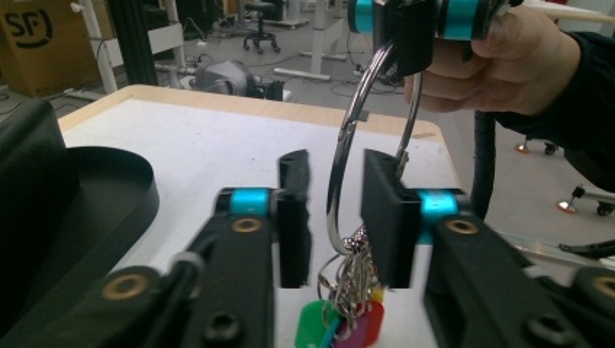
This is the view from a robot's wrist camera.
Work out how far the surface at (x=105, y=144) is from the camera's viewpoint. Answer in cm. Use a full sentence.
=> The camera is separated from the surface at (x=105, y=144) by 39.4 cm.
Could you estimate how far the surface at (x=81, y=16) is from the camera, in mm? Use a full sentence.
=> The estimated depth of the surface at (x=81, y=16) from the camera is 2092 mm.
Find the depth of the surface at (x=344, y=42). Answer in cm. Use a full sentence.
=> The range from the camera to the surface at (x=344, y=42) is 348.8 cm.
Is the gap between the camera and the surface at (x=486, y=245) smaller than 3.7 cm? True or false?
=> False.
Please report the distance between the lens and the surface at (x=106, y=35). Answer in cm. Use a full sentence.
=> The surface at (x=106, y=35) has a depth from the camera of 184.6 cm.
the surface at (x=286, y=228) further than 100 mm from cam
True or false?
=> False.
